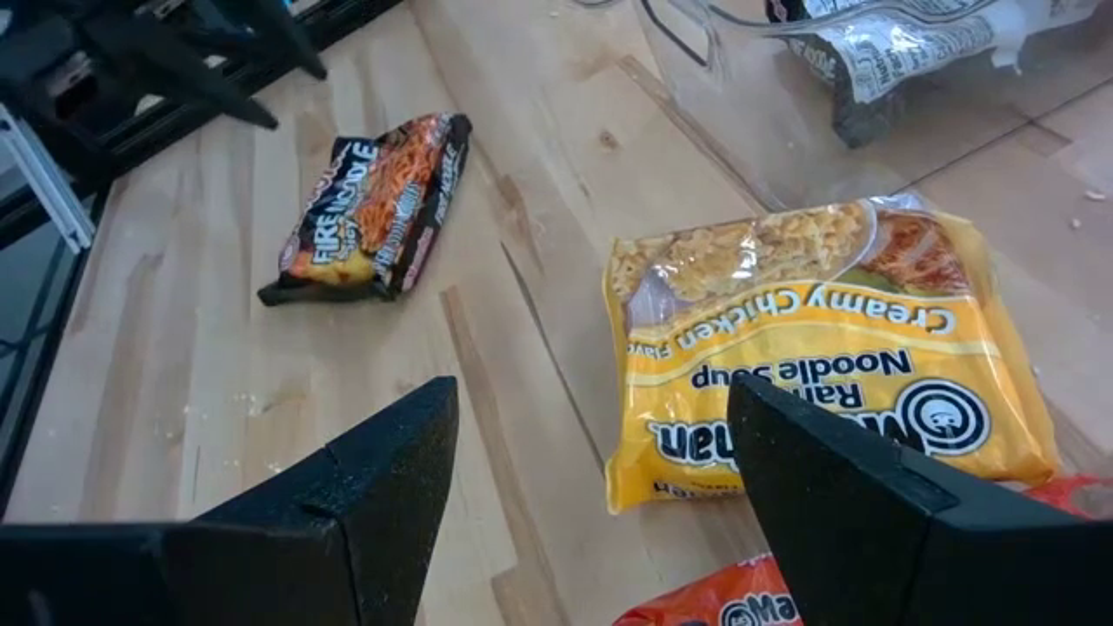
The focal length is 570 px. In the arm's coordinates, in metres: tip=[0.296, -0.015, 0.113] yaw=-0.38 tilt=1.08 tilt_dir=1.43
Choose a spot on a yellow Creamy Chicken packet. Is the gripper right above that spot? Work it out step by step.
Yellow Creamy Chicken packet: pixel (826, 355)
Where the gripper would land: (717, 562)
Gap right in the image ≈ 0.051 m
Gap up in the image ≈ 0.053 m
Image right, in the arm's axes = (cos(yaw), sin(yaw)) = (cos(-0.38), sin(-0.38)) = (0.929, -0.371)
Image up, in the arm's axes = (-sin(yaw), cos(yaw)) = (0.371, 0.929)
Move = gap right * image right + gap up * image up = 0.051 * (0.929, -0.371) + 0.053 * (0.371, 0.929) = (0.067, 0.030) m
Goal = tip + move = (0.296, -0.015) + (0.067, 0.030) = (0.363, 0.015) m
Distance to move = sqrt(0.067^2 + 0.030^2) = 0.073 m
Lined up (within 0.02 m)? 0.073 >= 0.02, so no
